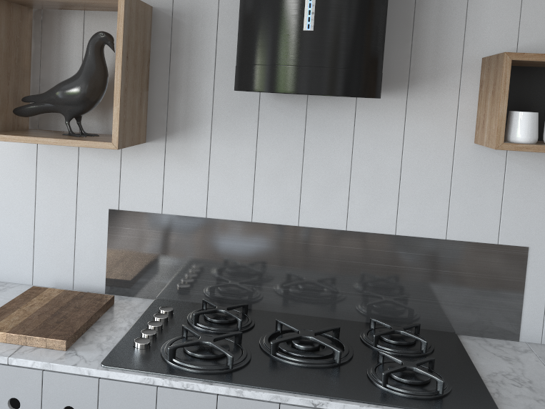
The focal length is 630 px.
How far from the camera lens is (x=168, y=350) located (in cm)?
168

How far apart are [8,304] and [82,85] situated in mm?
714

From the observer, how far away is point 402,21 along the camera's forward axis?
196cm

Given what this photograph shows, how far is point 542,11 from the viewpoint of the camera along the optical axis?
6.31 feet

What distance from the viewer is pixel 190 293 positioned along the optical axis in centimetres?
215

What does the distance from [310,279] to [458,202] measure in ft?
1.71

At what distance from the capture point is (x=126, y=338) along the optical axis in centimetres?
181

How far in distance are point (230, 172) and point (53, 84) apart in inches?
26.9

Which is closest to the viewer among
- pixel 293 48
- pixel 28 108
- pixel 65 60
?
pixel 293 48

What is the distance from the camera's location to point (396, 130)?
2.01 metres

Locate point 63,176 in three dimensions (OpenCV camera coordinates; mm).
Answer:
(-723, -92, 2129)

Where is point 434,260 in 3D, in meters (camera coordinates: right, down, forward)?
(0.51, 0.17, 2.07)

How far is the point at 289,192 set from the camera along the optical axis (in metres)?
2.07

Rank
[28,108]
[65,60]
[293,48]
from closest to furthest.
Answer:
[293,48]
[28,108]
[65,60]

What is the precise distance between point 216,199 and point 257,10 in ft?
2.28

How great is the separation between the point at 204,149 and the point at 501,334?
3.61 feet

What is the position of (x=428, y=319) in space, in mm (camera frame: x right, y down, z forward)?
(489, 361, 2103)

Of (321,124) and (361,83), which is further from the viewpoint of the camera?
(321,124)

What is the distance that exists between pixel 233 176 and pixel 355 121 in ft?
1.41

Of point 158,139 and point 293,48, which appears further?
point 158,139

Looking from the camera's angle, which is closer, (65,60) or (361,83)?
(361,83)

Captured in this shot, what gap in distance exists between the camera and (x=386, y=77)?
199 centimetres

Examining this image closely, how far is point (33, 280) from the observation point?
220 centimetres
